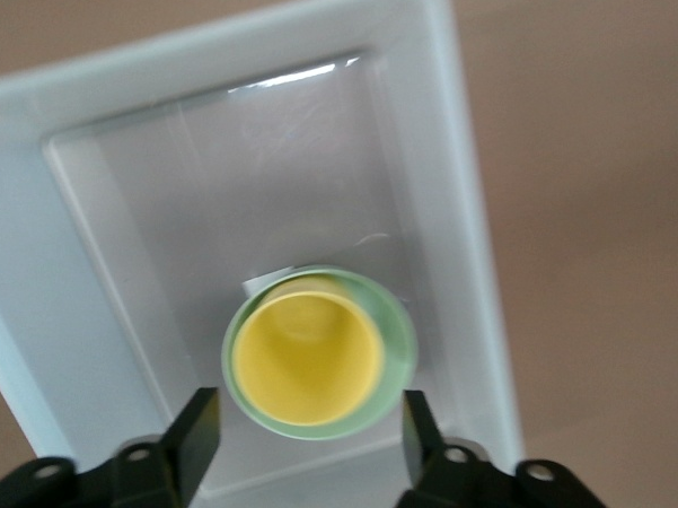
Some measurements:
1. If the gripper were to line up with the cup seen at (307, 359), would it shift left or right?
Left!
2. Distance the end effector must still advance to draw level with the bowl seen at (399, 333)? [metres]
It's 0.117 metres.
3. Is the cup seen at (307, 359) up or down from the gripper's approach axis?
Move the gripper down.
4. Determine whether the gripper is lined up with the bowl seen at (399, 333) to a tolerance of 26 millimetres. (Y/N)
N
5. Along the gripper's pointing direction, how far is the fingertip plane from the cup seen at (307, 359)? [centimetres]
12.3 centimetres.
